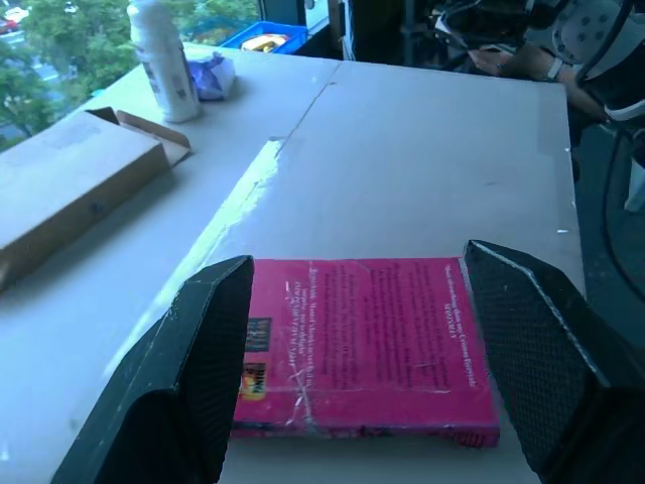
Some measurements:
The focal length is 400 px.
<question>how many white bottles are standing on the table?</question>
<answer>there's one white bottle, near the window.</answer>
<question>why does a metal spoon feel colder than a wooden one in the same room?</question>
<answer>metal conducts heat away from your hand faster than wood does.</answer>
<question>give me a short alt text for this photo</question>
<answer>a gripper's two dark jaws sit on either side of a flat item on a white table by a window.</answer>
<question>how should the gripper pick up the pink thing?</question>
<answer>squeeze its sides gently, lift it level</answer>
<question>the spot at 13,277 further from lens than the spot at 402,433
Answer yes or no.</question>
<answer>yes</answer>
<question>I need to know if the pink book at 374,343 is closer than 0.6 m to the camera. Answer yes or no.</question>
<answer>yes</answer>
